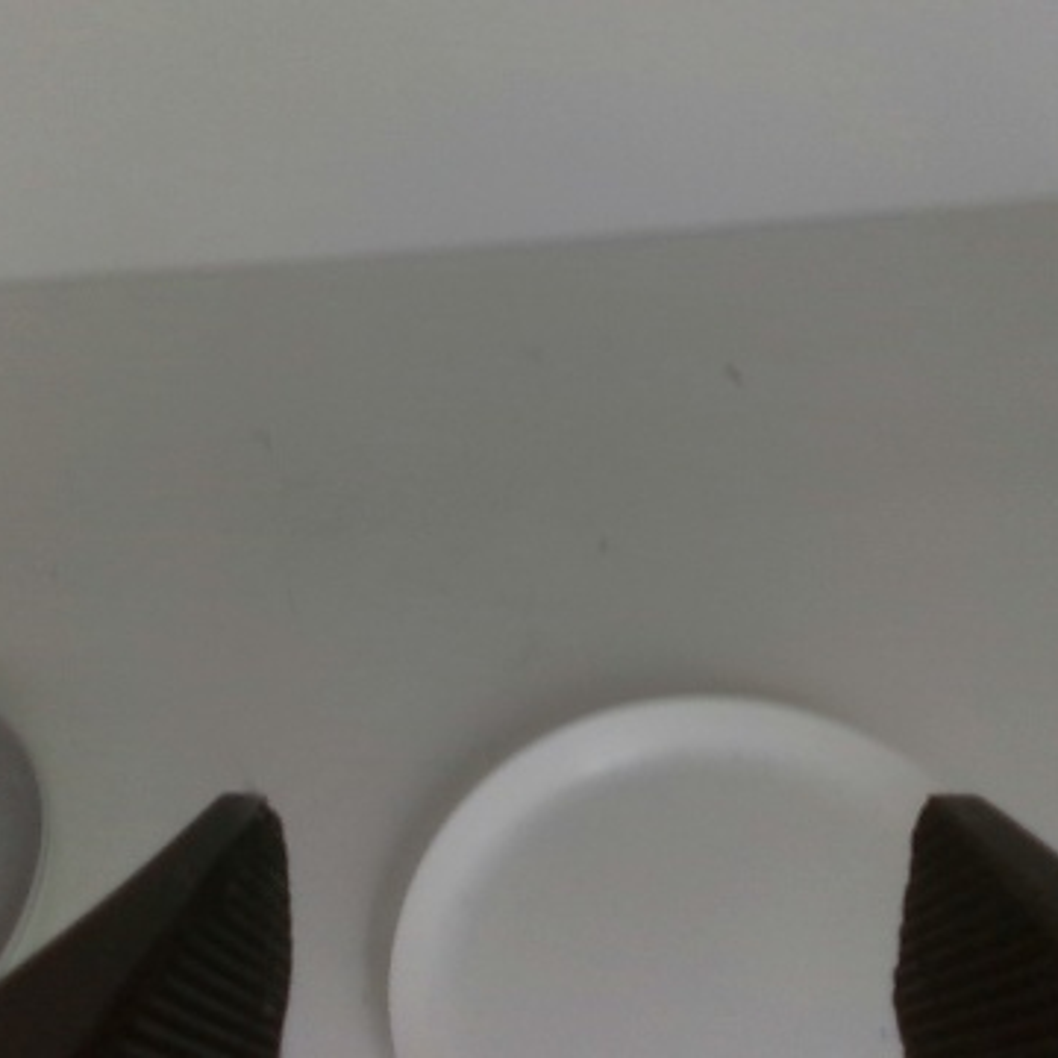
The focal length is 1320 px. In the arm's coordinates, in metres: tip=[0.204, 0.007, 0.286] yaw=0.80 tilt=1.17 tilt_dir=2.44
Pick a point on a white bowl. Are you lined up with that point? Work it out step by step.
White bowl: at (648, 880)
Going straight down, the gripper lands: below the image
Gap right in the image ≈ -0.007 m
Gap up in the image ≈ 0.159 m
Image right, in the arm's axes = (cos(yaw), sin(yaw)) = (cos(0.80), sin(0.80)) = (0.697, 0.717)
Image up, in the arm's axes = (-sin(yaw), cos(yaw)) = (-0.717, 0.697)
Move = gap right · image right + gap up · image up = -0.007 · (0.697, 0.717) + 0.159 · (-0.717, 0.697) = (-0.119, 0.106) m
Target = tip + move = (0.204, 0.007) + (-0.119, 0.106) = (0.085, 0.113) m
Length of the move = √((-0.119)² + 0.106²) = 0.159 m
Lined up (within 0.02 m)? 0.159 ≥ 0.02, so no
